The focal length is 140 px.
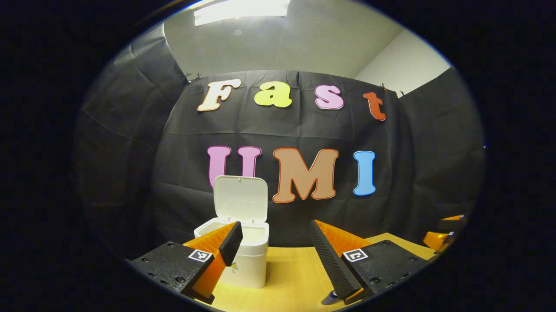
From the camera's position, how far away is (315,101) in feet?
2.37

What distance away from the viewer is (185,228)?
60.5 cm

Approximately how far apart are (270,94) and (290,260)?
3.327 feet

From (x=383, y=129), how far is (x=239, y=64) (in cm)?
219.9

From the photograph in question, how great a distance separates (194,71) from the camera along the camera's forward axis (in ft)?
5.44

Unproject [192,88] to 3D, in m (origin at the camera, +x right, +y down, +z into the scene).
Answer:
(-0.662, -0.610, 0.778)

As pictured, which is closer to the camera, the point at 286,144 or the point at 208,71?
the point at 286,144

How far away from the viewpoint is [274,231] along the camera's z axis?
24.26 inches

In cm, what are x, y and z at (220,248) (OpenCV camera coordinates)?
(-4.7, 8.5, 8.1)

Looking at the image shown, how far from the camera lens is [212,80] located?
0.80 meters

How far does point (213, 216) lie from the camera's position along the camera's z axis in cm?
62.8

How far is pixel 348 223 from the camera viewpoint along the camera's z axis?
60.7 cm

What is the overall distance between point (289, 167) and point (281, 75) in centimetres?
71.1

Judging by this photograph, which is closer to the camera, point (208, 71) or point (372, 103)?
point (372, 103)

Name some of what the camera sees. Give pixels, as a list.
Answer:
- black cloth wall (408, 173)
- light wooden table (290, 277)
- small white plastic garbage bin (243, 256)

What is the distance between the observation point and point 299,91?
74.1 cm

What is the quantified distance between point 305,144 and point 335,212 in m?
0.45

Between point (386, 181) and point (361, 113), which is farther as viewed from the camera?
point (361, 113)
